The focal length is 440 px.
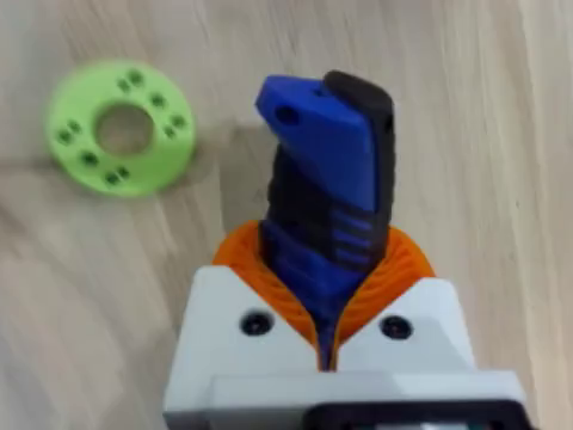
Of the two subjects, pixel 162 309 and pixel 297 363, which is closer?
pixel 297 363

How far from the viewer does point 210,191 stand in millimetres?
330

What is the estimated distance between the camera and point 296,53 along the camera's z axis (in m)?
0.333

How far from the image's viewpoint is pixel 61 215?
0.997ft

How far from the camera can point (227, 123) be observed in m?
0.326

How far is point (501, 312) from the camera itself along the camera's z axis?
43.9 cm

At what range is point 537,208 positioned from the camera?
0.428 metres

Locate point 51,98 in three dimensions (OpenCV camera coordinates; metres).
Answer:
(-0.152, -0.076, 0.292)

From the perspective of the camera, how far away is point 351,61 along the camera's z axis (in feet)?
1.136

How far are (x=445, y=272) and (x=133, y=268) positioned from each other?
0.276m

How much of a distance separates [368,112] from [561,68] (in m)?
0.382

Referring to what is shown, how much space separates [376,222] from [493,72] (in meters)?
0.309

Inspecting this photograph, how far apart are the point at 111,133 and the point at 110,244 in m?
0.078

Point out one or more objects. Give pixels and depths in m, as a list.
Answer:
- screwdriver (324, 179): 0.149 m

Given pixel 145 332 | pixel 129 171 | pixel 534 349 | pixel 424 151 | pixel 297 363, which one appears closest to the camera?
pixel 297 363

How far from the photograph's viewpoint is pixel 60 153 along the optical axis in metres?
0.280

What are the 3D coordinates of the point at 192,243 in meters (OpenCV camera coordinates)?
(-0.070, 0.021, 0.333)

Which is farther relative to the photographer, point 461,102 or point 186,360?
point 461,102
